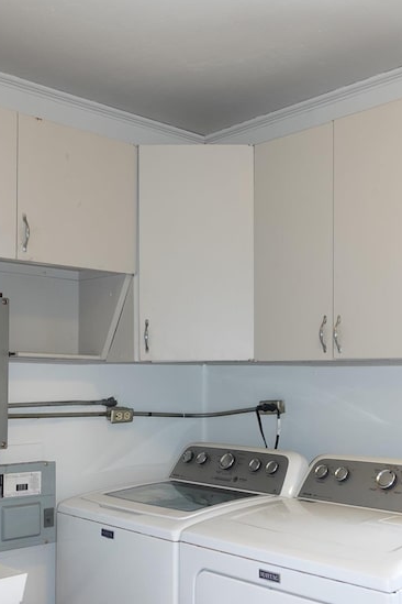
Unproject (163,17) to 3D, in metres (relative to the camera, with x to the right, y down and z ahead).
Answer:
(-0.11, -0.85, 2.28)

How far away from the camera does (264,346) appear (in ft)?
8.40

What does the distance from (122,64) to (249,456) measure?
4.81 feet

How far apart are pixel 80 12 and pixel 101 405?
1427mm

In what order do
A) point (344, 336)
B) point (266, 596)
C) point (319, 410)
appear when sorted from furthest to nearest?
point (319, 410)
point (344, 336)
point (266, 596)

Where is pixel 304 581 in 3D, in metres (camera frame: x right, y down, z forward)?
(0.26, 0.69, 1.75)

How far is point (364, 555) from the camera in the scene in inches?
68.1

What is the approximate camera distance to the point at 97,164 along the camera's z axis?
8.59 ft

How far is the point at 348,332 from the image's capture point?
2262 mm

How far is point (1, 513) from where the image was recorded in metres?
2.54

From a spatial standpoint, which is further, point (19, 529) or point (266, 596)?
point (19, 529)

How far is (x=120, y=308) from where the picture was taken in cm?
269

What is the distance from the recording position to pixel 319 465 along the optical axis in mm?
2488

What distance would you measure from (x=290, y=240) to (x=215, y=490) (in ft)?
3.15

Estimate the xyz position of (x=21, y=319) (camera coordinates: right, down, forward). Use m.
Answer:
(-0.66, 0.07, 2.73)

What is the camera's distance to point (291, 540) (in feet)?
6.22

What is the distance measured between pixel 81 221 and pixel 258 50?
82cm

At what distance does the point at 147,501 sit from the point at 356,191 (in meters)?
1.25

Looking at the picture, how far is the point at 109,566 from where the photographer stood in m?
2.37

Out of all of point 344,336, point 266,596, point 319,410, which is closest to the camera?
point 266,596

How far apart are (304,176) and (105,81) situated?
34.0 inches

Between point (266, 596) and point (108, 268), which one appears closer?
point (266, 596)

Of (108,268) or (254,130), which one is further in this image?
(254,130)
